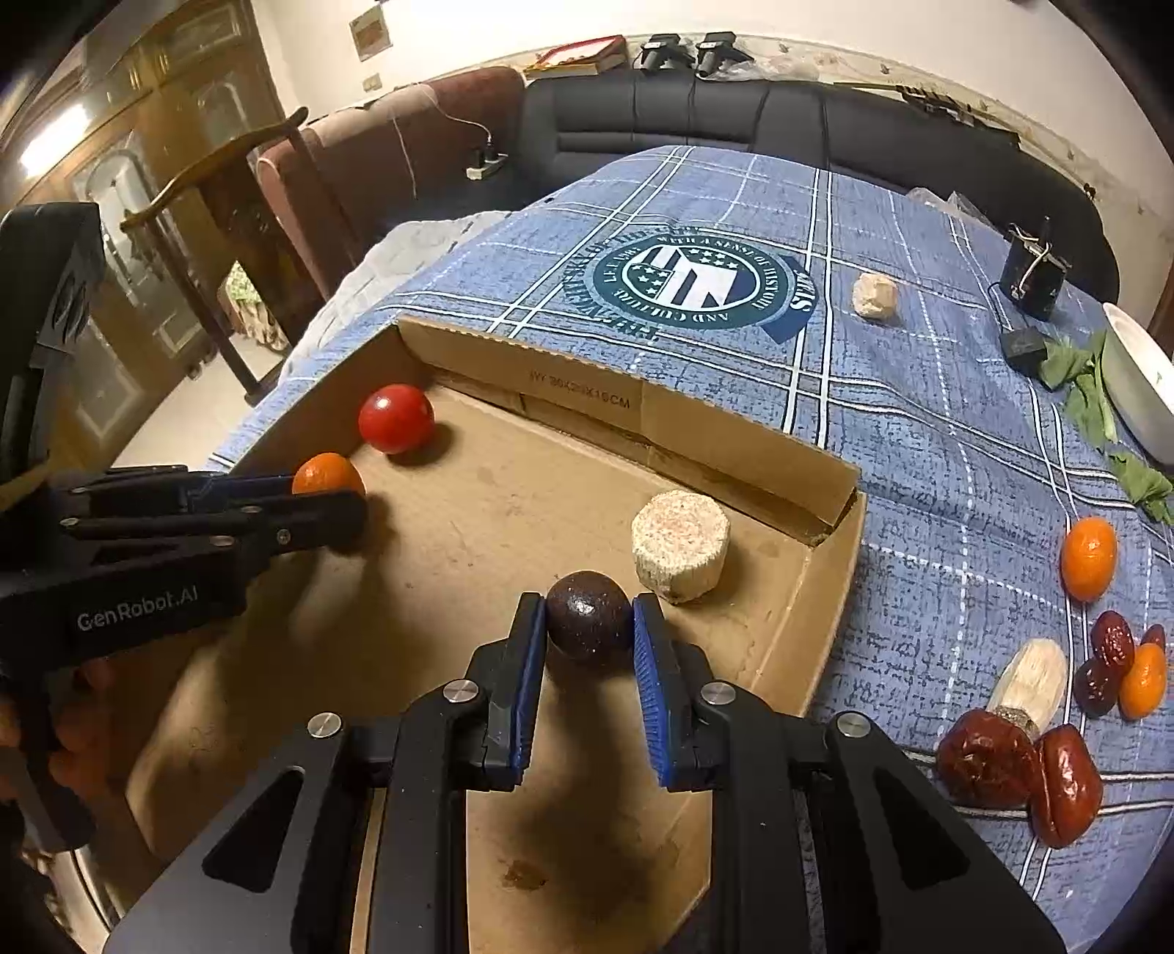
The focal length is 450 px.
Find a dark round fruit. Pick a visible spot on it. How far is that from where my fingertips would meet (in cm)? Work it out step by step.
Where the fingertips would meet: pixel (586, 613), depth ~ 12.9 cm
Dark round fruit: pixel (588, 610), depth ~ 11.2 cm
Forward = object depth - fingertip depth = 11.2 - 12.9 = -1.7 cm
Right of the fingertips ~ 0.0 cm
Down from the fingertips ~ -0.6 cm
Total distance = sqrt(forward**2 + right**2 + down**2) = sqrt((-1.7)**2 + 0.0**2 + (-0.6)**2) = 1.8 cm
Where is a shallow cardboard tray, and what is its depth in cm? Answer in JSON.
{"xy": [588, 859], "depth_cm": 9.0}
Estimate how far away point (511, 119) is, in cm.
110.5
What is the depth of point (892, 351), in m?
0.19
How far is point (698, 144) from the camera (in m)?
0.88
